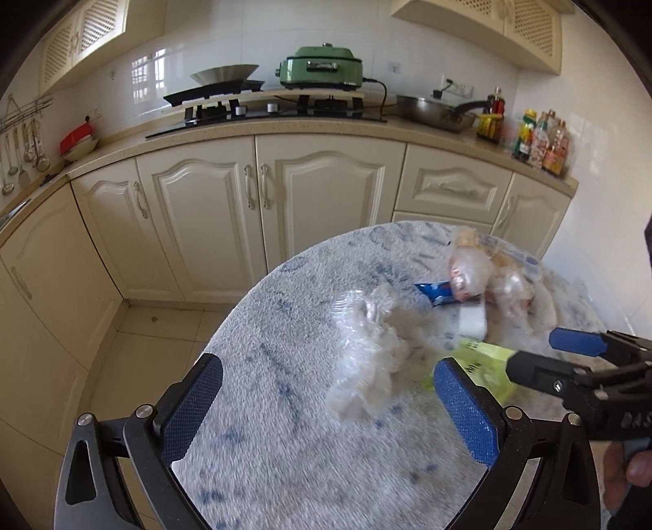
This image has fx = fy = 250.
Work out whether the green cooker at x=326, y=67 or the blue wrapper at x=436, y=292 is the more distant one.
the green cooker
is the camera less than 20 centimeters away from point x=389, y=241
no
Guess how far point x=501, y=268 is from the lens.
24.6 centimeters
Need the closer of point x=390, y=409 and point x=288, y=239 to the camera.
point x=390, y=409
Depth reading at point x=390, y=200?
72.4 centimeters
